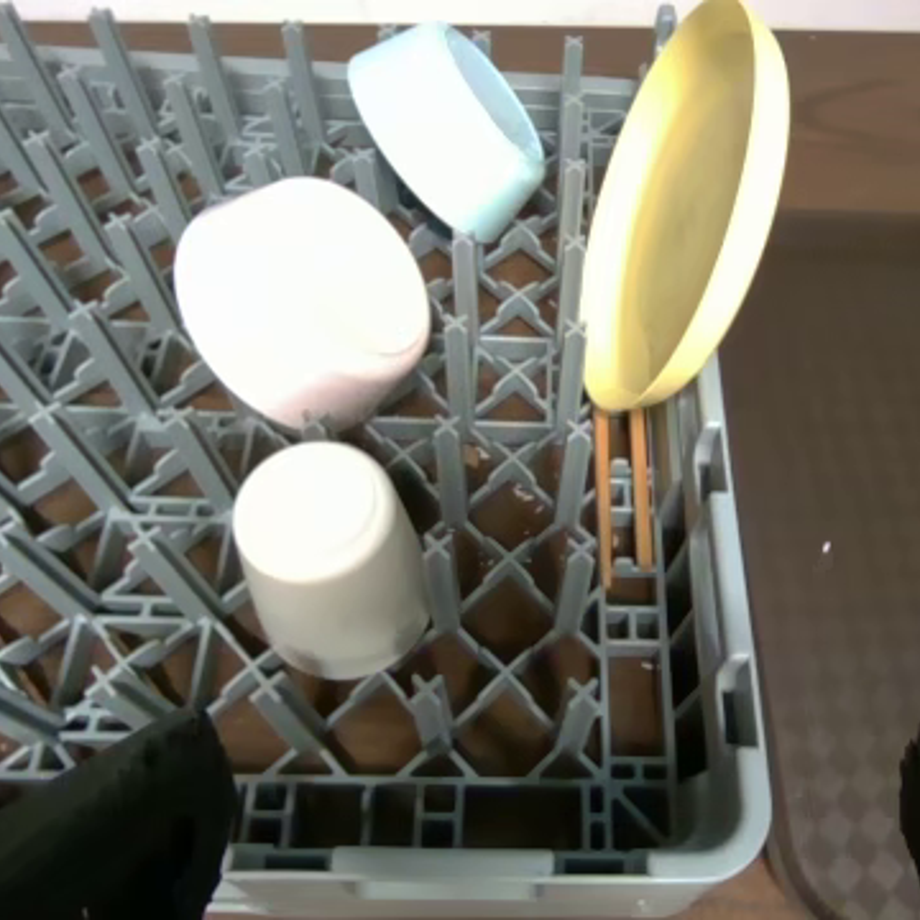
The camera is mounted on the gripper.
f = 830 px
- In the approach direction, what's the distance between the fingertips and the yellow plate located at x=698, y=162 (m)?
- About 0.35 meters, forward only.
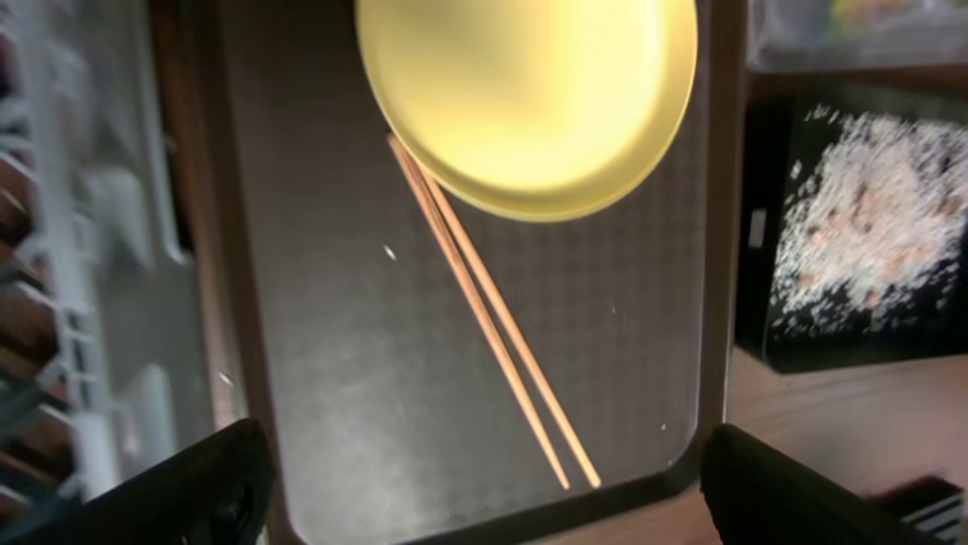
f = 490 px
- In the approach direction, what's the distance between the fingertips and the yellow plate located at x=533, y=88 (m)?
- About 0.21 meters, forward only.
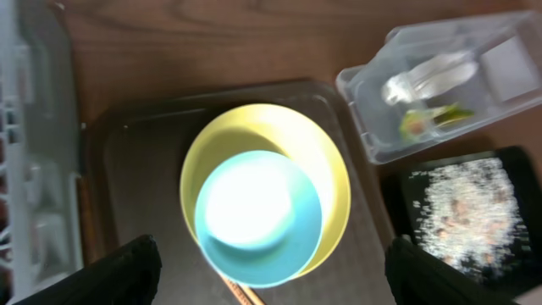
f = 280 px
- In the approach direction, what's the distance between the fingertips and the yellow plate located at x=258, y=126 (m)?
- About 0.23 meters, forward only.
